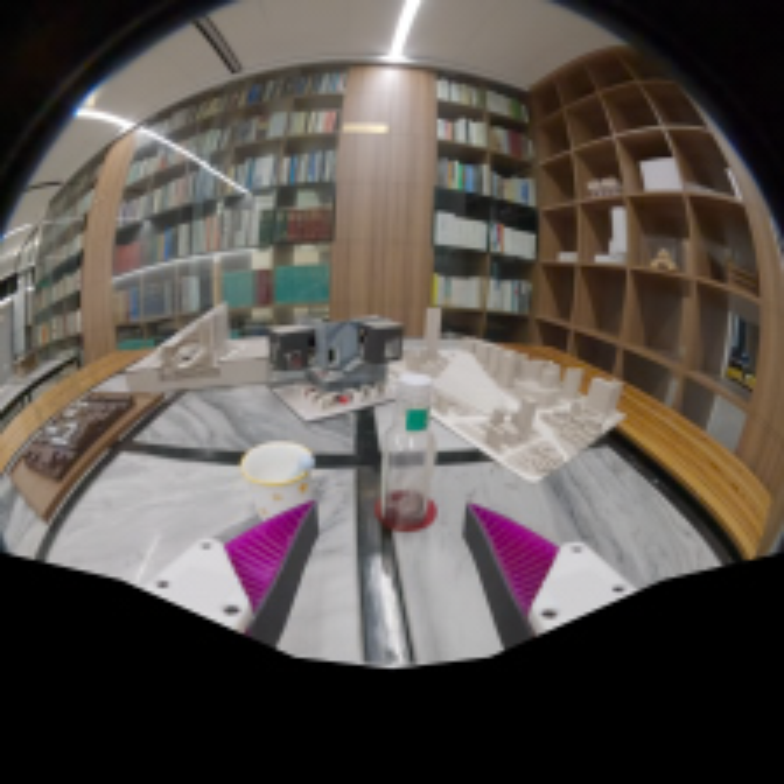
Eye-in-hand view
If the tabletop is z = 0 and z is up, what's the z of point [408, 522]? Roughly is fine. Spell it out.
two centimetres
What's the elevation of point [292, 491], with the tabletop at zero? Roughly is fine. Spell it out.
seven centimetres
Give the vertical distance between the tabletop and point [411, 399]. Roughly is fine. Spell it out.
nineteen centimetres
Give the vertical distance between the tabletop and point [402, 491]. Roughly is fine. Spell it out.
seven centimetres
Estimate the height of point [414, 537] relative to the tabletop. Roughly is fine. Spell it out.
zero centimetres
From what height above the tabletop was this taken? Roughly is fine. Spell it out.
thirty-two centimetres
